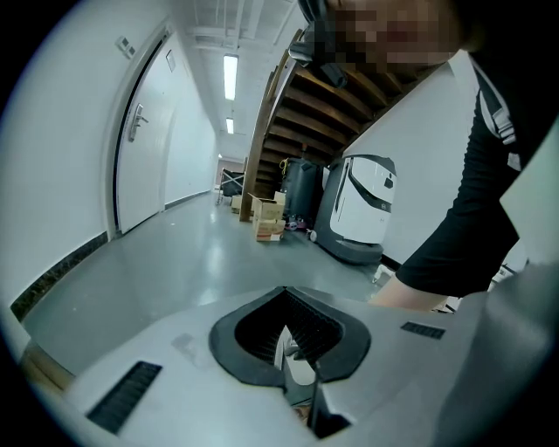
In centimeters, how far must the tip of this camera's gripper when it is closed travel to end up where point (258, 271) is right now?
82.8

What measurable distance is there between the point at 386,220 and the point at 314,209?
3.471 ft

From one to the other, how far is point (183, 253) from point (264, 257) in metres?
0.636

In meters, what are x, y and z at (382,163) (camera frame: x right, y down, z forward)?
(0.923, -0.547, 0.977)

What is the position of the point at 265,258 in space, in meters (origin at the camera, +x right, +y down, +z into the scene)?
(-0.130, 0.298, 1.061)

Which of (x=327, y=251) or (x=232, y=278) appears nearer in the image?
(x=232, y=278)

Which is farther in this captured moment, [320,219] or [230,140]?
[230,140]

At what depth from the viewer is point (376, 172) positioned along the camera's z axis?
0.994 m

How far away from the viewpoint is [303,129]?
64.56 inches

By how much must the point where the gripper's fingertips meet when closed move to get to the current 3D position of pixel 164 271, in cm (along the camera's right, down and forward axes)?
(-70.6, 24.0, 49.3)

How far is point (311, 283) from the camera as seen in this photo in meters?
0.835

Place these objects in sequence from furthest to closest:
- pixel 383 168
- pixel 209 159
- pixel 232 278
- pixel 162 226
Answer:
pixel 209 159
pixel 162 226
pixel 383 168
pixel 232 278

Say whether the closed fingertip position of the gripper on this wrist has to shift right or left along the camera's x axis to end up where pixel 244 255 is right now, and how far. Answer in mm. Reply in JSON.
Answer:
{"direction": "left", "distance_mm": 316}

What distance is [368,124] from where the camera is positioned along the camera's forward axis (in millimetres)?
1394

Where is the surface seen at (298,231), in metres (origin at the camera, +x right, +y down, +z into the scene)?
(0.255, 0.136, 2.007)

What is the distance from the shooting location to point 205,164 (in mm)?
3427

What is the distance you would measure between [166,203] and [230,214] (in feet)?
3.600

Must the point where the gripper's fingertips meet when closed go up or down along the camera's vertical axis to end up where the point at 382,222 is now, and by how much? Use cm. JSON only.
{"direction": "up", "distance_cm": 6.1}

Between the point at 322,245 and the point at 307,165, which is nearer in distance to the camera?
the point at 322,245

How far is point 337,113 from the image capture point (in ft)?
4.454

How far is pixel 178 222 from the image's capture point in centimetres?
138.9

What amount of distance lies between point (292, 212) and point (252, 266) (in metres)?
1.174

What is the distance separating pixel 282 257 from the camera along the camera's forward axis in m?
1.118

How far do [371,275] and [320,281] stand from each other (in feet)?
1.904

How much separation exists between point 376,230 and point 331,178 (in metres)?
0.741

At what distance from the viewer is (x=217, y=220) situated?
177.3cm

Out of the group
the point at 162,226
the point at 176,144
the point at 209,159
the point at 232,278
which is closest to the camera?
the point at 232,278
